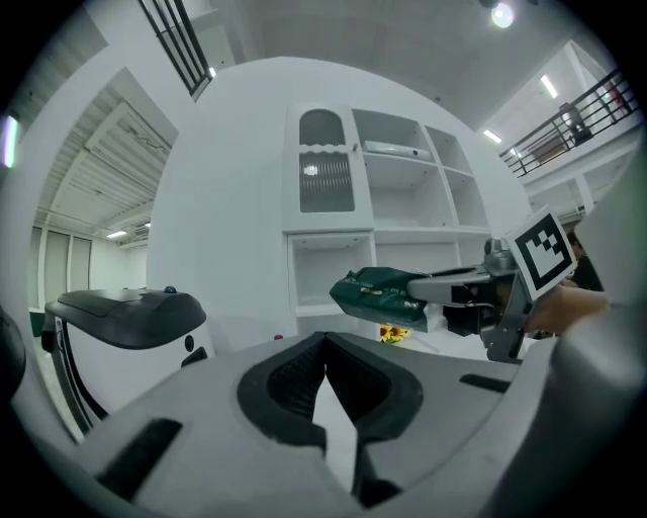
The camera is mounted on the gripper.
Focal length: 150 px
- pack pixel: column 379, row 294
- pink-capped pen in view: NO
